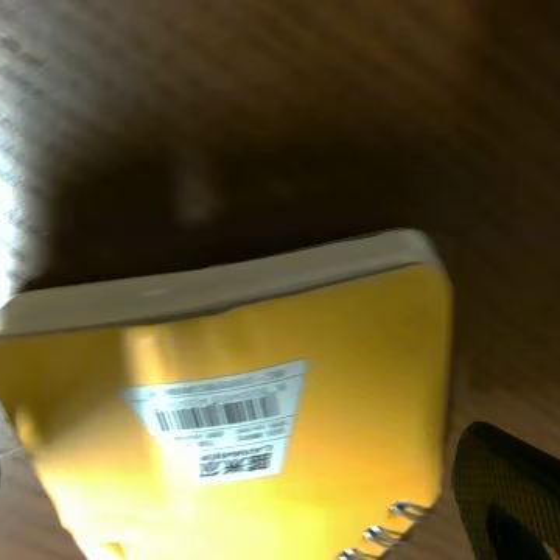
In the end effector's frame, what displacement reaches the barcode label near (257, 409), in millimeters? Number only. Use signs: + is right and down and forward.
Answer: +7, -16, -4
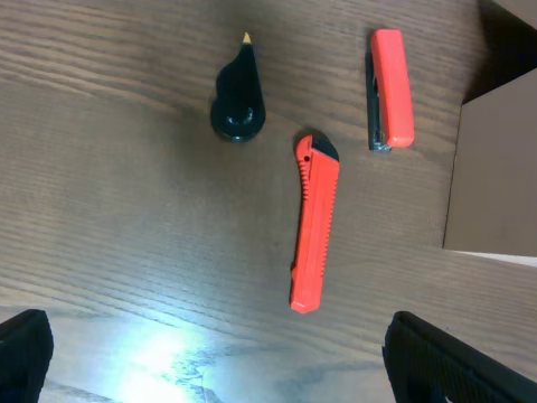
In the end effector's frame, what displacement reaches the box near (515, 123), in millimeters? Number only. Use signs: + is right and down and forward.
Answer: +220, -8, +191
